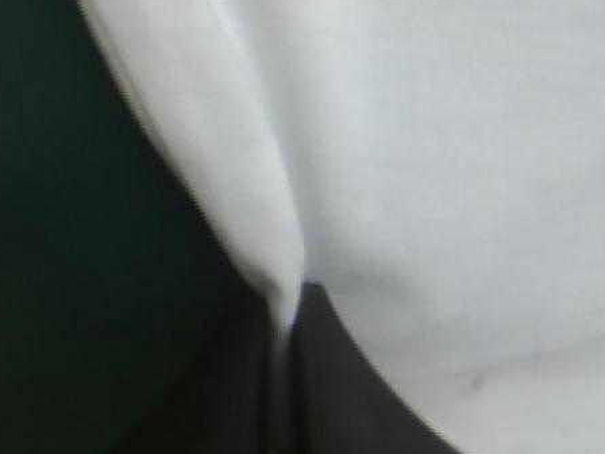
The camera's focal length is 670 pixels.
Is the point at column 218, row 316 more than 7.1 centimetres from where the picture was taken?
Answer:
Yes
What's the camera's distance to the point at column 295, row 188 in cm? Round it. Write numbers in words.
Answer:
Twelve centimetres
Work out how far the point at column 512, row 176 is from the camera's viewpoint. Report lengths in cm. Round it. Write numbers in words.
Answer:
Thirteen centimetres
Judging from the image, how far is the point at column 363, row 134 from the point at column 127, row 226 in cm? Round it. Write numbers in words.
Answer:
Four centimetres
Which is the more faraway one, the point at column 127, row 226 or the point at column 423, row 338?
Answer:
The point at column 423, row 338
